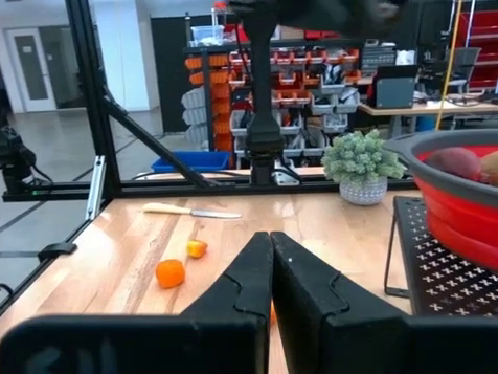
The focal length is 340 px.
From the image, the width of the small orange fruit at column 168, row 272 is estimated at 3.8 cm.
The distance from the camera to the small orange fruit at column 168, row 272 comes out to 48.2 cm.
